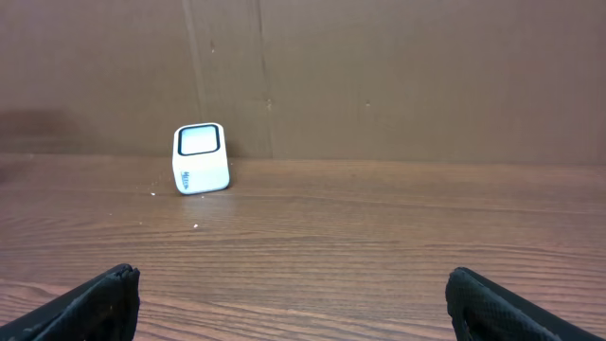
Give me the width of the white barcode scanner, please. Roughly is fine. Write numbers in words. -> nine centimetres
